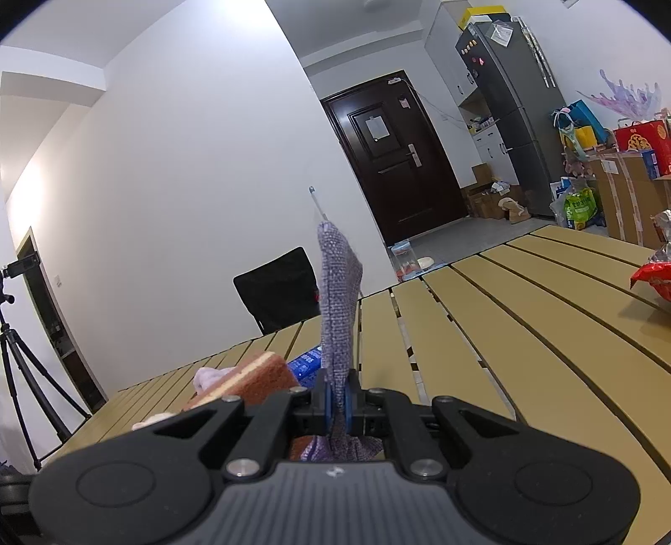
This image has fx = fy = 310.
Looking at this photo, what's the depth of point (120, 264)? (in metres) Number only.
1.89
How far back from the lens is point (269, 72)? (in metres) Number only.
1.45
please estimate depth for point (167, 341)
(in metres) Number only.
2.03
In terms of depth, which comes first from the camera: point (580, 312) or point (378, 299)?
point (580, 312)
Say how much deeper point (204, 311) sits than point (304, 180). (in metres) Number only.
0.28
